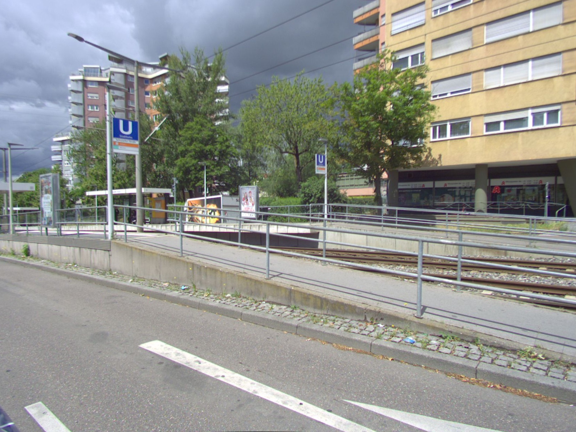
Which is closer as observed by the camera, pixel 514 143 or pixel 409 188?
pixel 514 143

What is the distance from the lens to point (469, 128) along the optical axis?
2421 centimetres

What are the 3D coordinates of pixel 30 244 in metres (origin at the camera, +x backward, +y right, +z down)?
(-13.31, -10.07, 1.09)

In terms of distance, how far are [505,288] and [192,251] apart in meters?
6.58

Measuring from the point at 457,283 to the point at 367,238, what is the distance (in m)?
6.91

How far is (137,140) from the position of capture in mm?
9626

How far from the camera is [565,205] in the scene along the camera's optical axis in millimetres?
24500

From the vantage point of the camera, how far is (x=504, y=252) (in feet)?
39.5

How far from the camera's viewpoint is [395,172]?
91.6 ft

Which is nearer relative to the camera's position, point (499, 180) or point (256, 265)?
point (256, 265)

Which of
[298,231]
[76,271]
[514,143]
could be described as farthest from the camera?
[514,143]

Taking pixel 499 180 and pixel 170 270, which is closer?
pixel 170 270

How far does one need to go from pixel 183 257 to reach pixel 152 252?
1.00 meters

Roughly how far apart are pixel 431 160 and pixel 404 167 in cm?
305

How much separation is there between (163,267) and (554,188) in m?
26.8

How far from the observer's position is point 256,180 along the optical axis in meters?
66.3

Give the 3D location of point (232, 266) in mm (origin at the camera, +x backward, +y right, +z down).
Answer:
(-6479, -1019, 897)

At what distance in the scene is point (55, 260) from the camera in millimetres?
11495

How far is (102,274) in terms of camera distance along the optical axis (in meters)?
8.63

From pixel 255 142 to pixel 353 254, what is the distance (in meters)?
23.2

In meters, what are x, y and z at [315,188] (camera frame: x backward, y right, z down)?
(-28.91, 2.17, -2.18)

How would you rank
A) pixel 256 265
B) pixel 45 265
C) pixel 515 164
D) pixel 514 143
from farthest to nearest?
pixel 515 164
pixel 514 143
pixel 45 265
pixel 256 265

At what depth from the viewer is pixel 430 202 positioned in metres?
29.5
